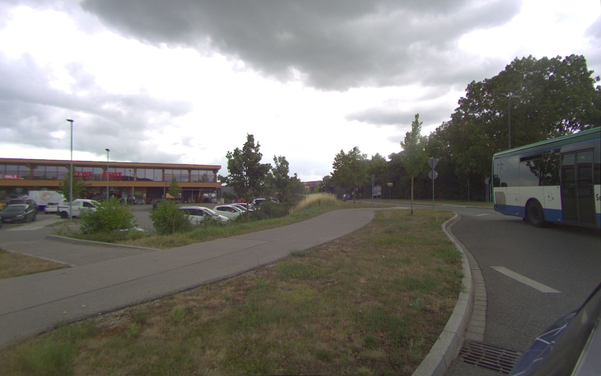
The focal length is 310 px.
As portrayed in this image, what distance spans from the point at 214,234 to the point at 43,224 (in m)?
23.9

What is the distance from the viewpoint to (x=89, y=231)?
10.5 m

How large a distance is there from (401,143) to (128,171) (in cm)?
6250

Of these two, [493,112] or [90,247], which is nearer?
[90,247]

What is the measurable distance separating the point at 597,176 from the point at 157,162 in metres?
67.2

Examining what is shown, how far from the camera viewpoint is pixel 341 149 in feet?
133

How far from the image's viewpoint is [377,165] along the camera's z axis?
7944cm

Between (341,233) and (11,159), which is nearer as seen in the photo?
(341,233)

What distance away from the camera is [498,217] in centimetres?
1433

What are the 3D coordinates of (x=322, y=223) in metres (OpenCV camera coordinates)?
(1.07, 1.53, 12.65)

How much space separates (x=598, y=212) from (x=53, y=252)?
1451cm

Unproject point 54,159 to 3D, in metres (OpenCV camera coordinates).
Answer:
(-44.51, -4.43, 57.26)

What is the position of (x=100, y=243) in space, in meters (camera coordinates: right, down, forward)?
(-5.57, 1.61, 8.84)

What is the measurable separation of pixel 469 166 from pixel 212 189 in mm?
51954

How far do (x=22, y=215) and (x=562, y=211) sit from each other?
35.2 metres

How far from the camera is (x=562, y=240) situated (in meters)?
8.17

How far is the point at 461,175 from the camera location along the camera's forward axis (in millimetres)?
42405

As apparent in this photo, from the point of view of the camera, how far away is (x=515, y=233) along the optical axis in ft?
31.4

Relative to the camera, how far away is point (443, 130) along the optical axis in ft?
209

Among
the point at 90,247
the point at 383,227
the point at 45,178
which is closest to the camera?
the point at 90,247

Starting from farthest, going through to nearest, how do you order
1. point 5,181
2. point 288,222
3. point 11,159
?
point 11,159
point 5,181
point 288,222

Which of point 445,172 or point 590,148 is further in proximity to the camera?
point 445,172

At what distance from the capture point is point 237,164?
753 inches
